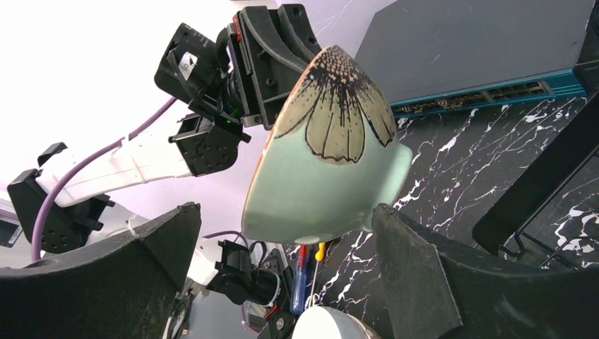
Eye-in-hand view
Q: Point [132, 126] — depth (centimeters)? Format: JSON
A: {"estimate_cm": 70}
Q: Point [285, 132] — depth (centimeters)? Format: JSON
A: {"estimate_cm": 13}
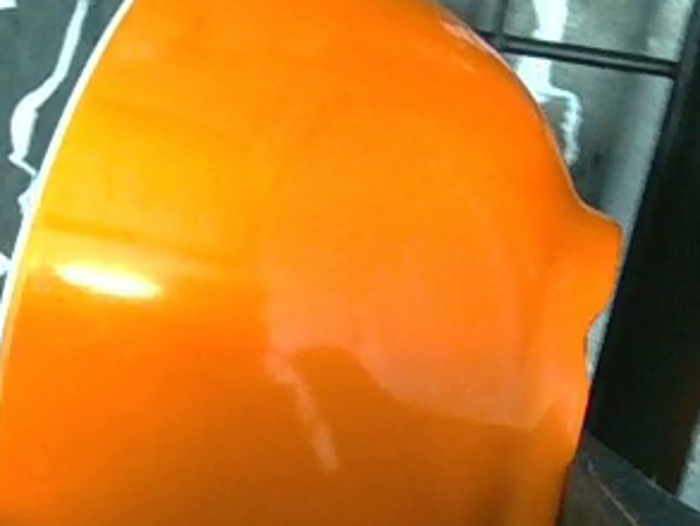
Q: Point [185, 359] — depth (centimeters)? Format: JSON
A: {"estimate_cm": 10}
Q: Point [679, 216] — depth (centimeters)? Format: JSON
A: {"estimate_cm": 21}
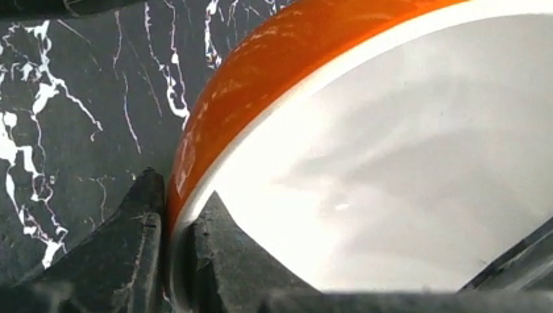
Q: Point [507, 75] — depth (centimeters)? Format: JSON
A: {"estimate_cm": 15}
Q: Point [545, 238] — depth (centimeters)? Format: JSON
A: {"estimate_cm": 15}
